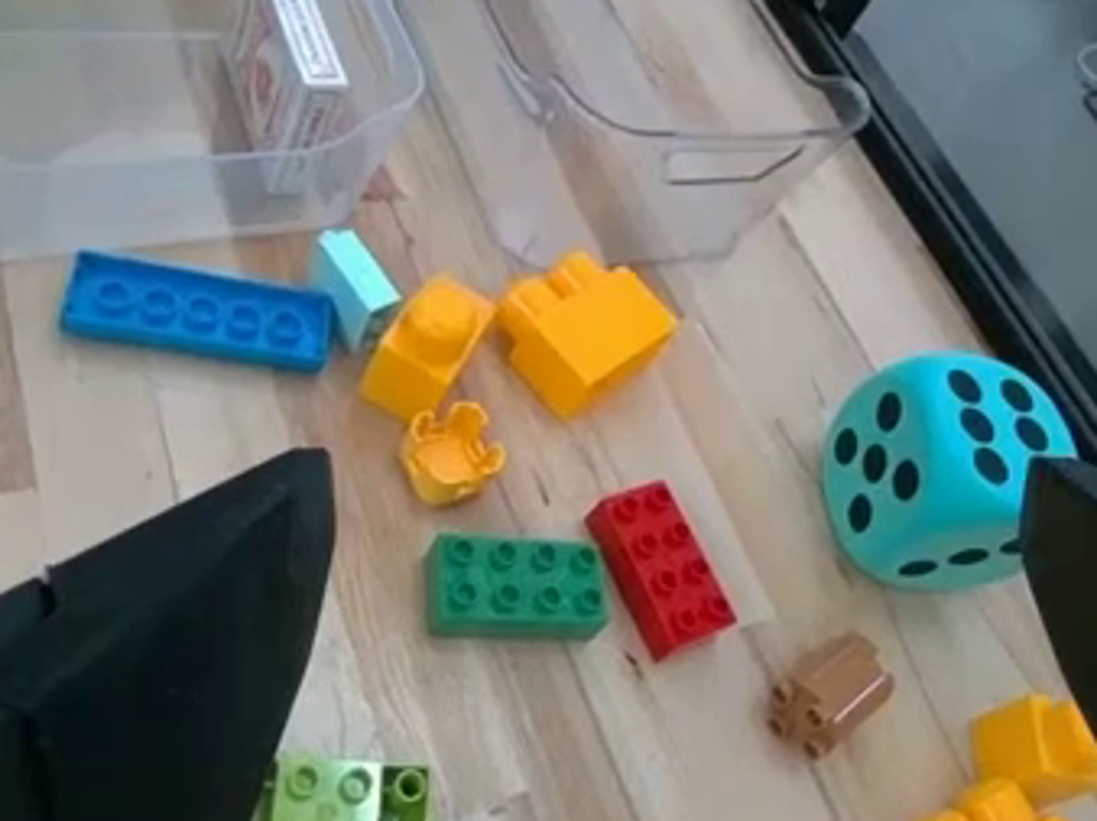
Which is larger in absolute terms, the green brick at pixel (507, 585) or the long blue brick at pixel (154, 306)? the long blue brick
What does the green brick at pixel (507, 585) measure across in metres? 0.035m
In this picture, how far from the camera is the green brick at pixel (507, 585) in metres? 0.385m
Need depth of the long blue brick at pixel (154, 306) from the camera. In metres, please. 0.402m
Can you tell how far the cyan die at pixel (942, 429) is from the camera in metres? 0.434m
